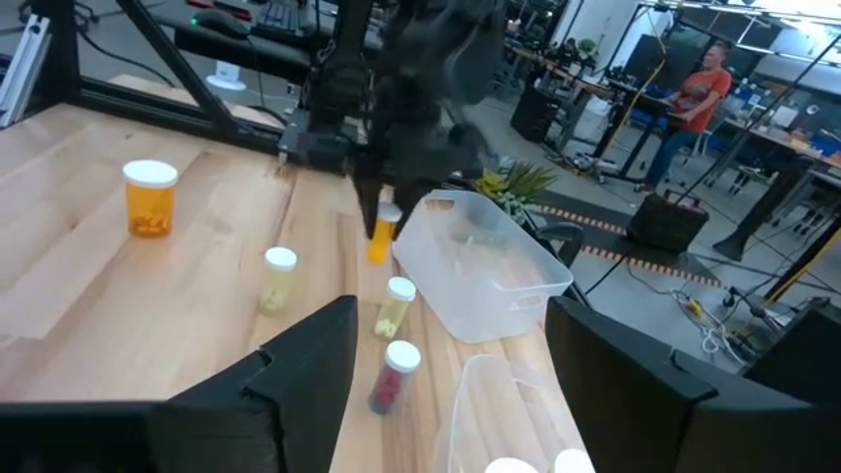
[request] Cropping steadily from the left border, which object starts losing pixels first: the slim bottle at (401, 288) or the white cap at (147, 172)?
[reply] the white cap
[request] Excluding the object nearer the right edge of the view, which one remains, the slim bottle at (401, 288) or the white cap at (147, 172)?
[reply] the white cap
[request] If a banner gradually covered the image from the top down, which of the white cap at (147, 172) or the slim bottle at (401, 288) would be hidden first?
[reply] the white cap
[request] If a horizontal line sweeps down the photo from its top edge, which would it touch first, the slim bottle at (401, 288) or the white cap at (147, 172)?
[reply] the white cap
